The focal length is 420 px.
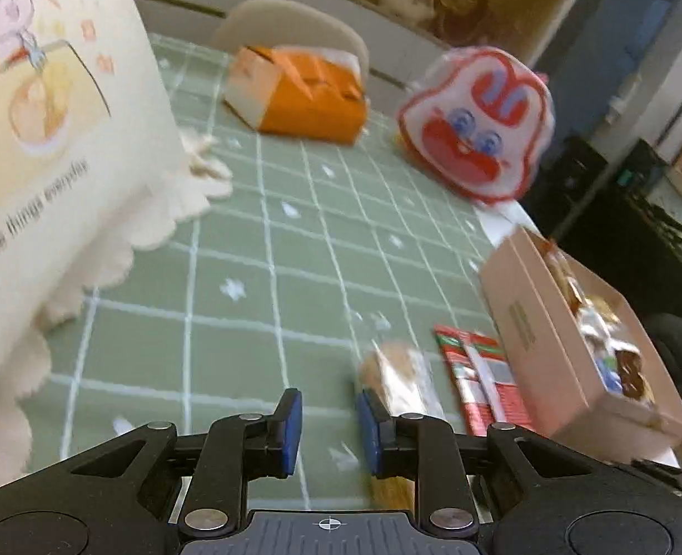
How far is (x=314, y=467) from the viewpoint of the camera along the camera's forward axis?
0.568 ft

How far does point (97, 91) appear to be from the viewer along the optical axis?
17.1cm

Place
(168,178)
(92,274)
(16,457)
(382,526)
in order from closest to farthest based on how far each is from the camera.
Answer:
(382,526) < (16,457) < (92,274) < (168,178)

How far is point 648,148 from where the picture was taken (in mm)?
1770

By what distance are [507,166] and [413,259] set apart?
0.28 m

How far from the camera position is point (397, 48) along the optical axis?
120.6 centimetres

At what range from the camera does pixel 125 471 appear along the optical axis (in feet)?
0.22

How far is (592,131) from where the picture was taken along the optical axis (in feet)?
6.92

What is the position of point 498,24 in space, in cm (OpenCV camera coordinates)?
(63.6, -101.7, 135.6)

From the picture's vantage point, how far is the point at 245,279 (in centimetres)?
24.2

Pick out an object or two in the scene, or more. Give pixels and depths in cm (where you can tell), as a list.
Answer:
- pink box (538,331): 29.4 cm
- red packet (479,376): 27.0 cm
- brown bar (396,376)

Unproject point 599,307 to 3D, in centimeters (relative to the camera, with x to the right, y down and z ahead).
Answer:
(25.6, 2.7, 35.5)

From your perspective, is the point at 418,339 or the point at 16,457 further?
the point at 418,339

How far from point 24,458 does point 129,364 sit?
6.7 centimetres

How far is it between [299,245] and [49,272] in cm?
17.8

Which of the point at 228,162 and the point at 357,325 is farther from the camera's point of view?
the point at 228,162

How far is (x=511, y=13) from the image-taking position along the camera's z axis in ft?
4.29

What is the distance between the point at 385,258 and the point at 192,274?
0.17 metres
